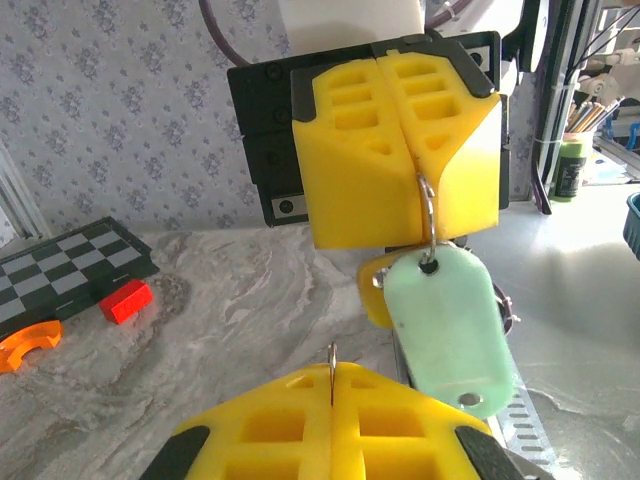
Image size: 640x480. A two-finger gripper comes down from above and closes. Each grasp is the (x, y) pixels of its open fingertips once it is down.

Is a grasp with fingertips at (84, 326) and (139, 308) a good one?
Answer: No

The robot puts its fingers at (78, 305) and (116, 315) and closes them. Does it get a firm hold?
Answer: No

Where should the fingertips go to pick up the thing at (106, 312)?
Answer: [[96, 314], [161, 297]]

